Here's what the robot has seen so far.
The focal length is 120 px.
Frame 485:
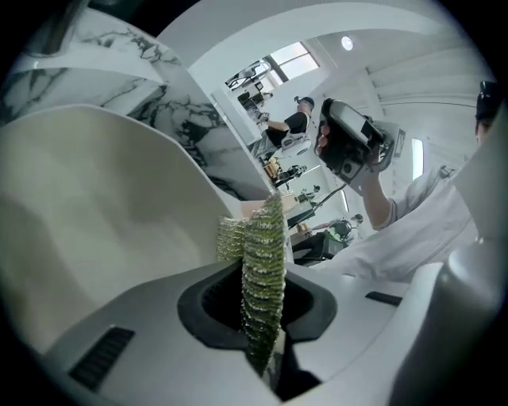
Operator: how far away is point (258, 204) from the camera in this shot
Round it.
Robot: 6 in
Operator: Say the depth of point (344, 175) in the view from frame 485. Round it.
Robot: 7 in
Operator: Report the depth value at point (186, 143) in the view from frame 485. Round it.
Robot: 8 in
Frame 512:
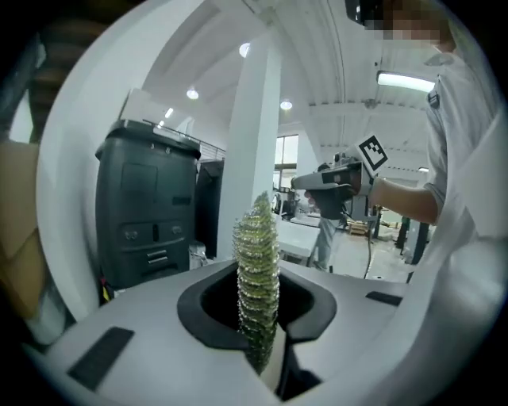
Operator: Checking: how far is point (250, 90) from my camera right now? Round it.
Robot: 25 in
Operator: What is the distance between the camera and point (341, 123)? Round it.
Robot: 86 in
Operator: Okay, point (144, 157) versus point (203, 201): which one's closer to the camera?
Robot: Point (144, 157)
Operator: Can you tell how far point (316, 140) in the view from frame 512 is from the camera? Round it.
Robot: 122 in
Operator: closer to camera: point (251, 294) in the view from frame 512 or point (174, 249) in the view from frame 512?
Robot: Point (251, 294) in the view from frame 512
